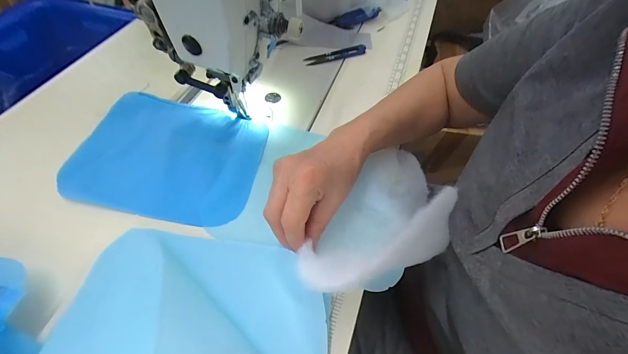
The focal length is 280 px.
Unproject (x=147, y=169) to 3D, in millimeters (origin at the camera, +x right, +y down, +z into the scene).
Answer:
(-196, -9, 331)

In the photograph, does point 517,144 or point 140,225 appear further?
point 140,225

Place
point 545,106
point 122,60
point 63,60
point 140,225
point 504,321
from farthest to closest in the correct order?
point 63,60 → point 122,60 → point 140,225 → point 545,106 → point 504,321

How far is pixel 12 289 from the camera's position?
0.231m

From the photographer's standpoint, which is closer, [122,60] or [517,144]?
[517,144]

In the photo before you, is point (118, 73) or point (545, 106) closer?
point (545, 106)

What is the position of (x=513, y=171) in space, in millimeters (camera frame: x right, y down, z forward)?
(157, -4, 220)

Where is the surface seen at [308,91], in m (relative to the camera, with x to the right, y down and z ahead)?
(-0.008, -0.133, 0.437)

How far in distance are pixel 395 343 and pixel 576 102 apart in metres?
0.335

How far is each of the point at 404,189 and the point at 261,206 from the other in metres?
0.159

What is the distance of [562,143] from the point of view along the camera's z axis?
203 millimetres

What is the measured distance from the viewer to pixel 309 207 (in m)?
0.225

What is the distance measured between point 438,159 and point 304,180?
0.651m

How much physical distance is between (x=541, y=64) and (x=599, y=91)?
0.047 metres

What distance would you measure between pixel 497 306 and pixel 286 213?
0.162 metres

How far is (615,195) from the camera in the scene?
0.161 m

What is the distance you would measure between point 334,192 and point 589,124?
18.4 cm

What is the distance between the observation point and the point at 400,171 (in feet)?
1.079

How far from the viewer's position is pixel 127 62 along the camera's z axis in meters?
0.442

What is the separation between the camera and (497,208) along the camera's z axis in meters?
0.224

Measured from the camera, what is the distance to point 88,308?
0.799 feet

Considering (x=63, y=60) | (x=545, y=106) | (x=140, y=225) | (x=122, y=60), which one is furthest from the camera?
(x=63, y=60)

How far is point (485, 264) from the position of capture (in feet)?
0.729
